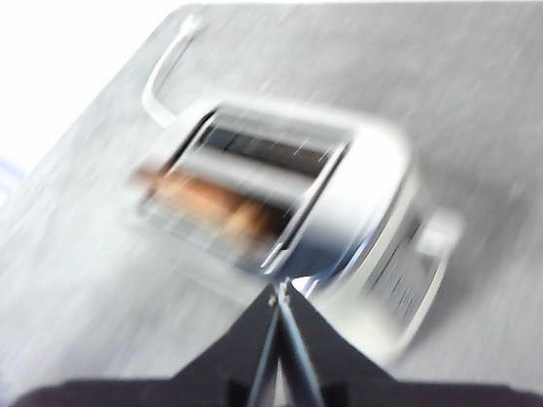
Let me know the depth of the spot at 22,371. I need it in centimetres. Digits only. 59.2
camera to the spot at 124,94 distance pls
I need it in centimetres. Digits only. 88.1
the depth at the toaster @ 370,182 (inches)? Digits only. 11.1
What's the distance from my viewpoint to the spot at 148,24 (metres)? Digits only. 0.964
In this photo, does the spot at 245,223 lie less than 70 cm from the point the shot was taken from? yes
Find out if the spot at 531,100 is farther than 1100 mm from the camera no
